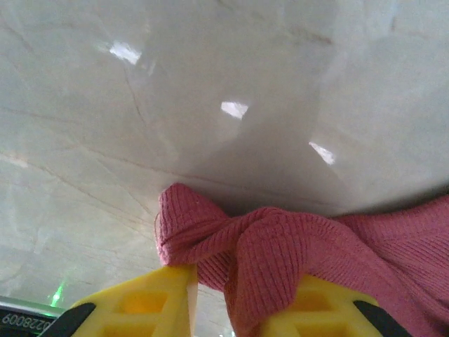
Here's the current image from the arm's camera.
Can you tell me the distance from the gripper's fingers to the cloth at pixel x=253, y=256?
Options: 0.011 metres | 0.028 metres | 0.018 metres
0.028 metres
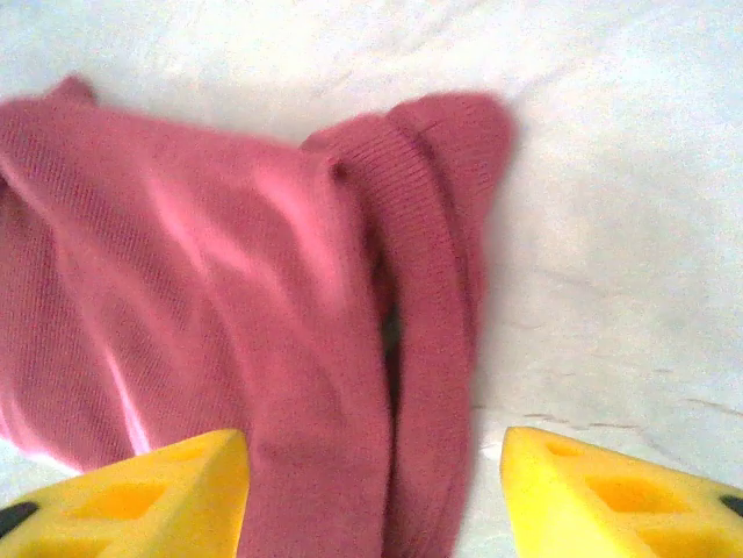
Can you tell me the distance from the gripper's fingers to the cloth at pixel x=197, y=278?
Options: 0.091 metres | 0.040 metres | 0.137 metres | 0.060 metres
0.091 metres
